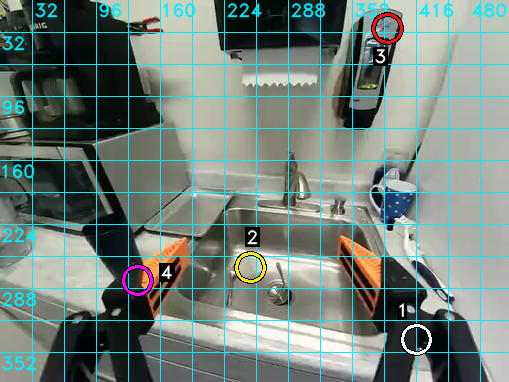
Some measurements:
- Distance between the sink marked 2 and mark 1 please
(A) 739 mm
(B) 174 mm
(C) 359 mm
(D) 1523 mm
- (A)
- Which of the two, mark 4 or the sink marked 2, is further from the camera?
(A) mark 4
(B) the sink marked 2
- (B)
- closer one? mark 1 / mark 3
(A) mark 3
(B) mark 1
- (B)
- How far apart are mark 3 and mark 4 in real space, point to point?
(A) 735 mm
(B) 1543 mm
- (A)
